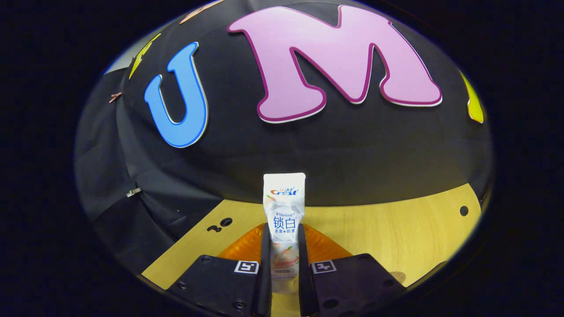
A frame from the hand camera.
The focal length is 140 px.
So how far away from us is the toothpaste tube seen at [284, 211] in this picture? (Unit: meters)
Roughly 0.128 meters from the viewpoint.

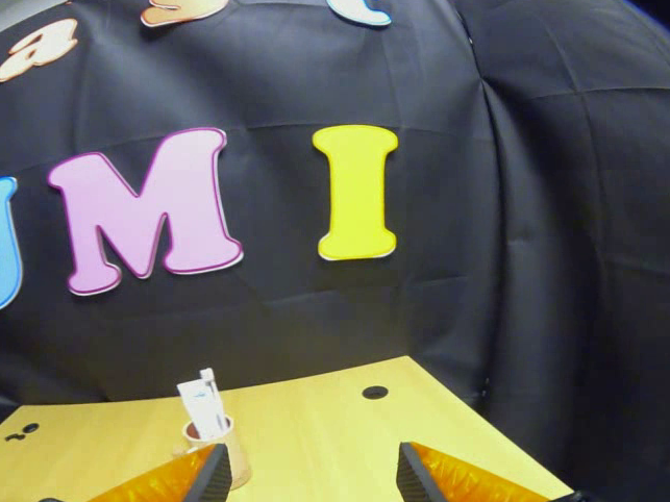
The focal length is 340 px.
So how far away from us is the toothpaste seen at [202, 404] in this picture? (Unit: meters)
Roughly 0.412 meters from the viewpoint.

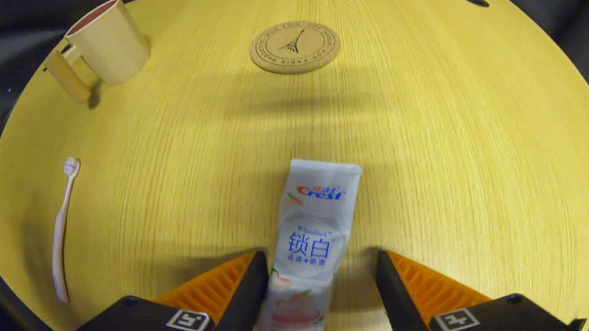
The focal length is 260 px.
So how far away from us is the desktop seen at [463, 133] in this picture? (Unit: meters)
Roughly 0.175 meters from the viewpoint.

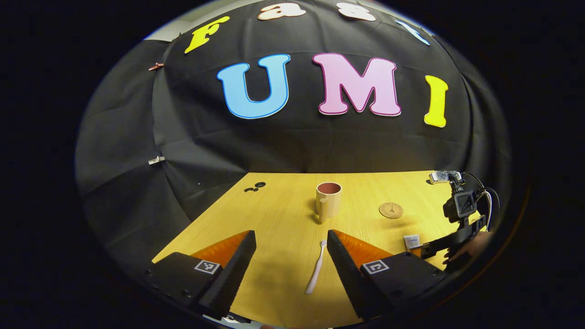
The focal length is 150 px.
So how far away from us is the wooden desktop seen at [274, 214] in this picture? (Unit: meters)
Roughly 0.465 meters from the viewpoint.

